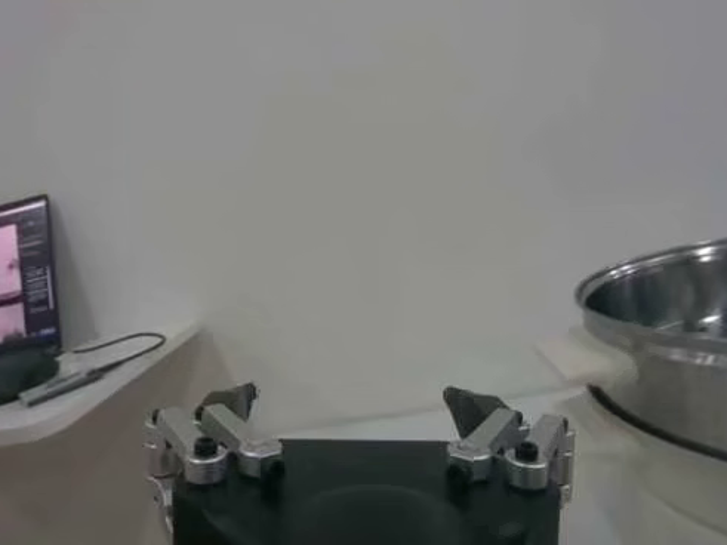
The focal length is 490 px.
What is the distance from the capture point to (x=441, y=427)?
2.232ft

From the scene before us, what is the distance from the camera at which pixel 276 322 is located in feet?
2.481

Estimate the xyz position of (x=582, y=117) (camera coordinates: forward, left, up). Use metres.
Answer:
(0.675, -0.295, 0.209)

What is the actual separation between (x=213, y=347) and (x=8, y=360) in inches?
11.08

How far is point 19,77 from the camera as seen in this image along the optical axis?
75.0 cm

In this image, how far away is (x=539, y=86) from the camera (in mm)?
676

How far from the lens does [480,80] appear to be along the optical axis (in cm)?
68.3

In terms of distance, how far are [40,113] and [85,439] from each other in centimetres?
55.7

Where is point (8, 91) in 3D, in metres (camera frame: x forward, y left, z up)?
(0.754, 0.580, 0.296)

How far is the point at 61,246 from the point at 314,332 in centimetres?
44.8

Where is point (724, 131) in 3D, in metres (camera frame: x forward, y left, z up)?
(0.654, -0.466, 0.182)

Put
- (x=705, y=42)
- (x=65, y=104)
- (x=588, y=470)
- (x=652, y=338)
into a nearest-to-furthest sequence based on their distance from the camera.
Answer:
1. (x=652, y=338)
2. (x=588, y=470)
3. (x=705, y=42)
4. (x=65, y=104)

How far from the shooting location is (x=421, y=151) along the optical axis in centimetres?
70.3

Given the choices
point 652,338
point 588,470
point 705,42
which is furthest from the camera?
point 705,42

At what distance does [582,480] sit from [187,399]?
1.926 ft

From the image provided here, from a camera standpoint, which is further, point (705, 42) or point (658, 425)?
point (705, 42)

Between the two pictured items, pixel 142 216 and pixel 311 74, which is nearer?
pixel 311 74

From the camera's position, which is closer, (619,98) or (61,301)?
(619,98)

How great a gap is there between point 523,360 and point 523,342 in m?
0.027

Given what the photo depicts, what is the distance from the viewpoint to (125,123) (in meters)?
0.741

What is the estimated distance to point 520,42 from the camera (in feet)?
2.203

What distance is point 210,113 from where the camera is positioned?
28.59 inches

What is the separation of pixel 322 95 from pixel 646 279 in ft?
1.576
